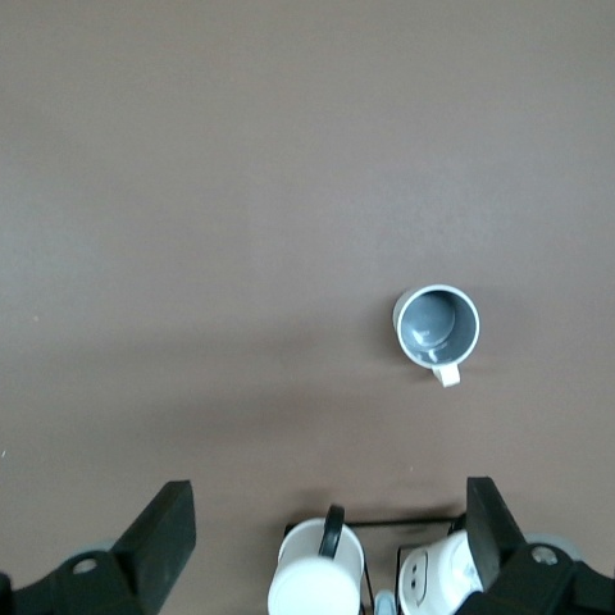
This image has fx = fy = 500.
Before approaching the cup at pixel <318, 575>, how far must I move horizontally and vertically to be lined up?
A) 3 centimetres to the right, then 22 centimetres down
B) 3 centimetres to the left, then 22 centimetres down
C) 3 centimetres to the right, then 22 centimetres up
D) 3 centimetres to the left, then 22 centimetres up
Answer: B) 3 centimetres to the left, then 22 centimetres down
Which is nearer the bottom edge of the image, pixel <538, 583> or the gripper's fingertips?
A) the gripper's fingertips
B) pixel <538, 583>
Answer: B) pixel <538, 583>
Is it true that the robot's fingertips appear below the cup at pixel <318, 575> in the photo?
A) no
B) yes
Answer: A) no
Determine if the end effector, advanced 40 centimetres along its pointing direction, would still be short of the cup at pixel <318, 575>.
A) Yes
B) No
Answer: B) No
